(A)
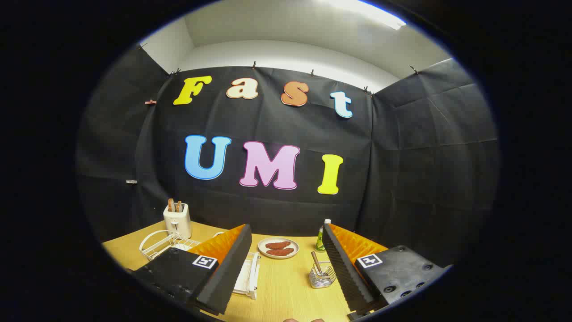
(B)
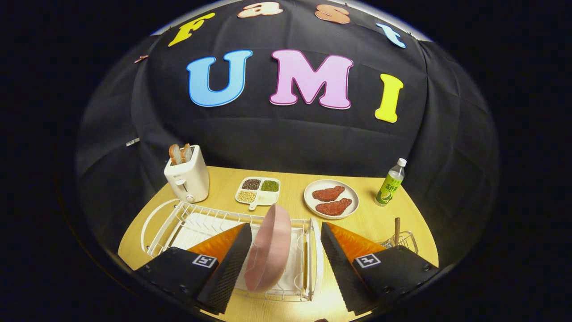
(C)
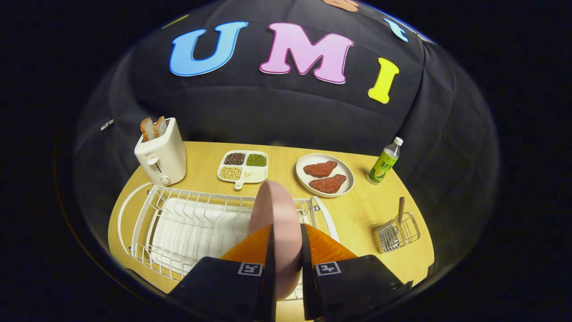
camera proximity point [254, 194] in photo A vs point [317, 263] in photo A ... Point [317, 263] in photo A.
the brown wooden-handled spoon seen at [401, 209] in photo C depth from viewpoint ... 24.8 centimetres.
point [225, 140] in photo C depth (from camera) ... 59.4 centimetres.
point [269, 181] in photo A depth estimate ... 86.8 centimetres.
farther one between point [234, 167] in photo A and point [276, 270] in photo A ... Point [234, 167] in photo A.
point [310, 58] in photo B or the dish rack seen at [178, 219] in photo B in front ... The dish rack seen at [178, 219] in photo B.
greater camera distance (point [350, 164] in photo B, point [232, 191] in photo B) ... Point [350, 164] in photo B.
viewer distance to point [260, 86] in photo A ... 88.0 centimetres.
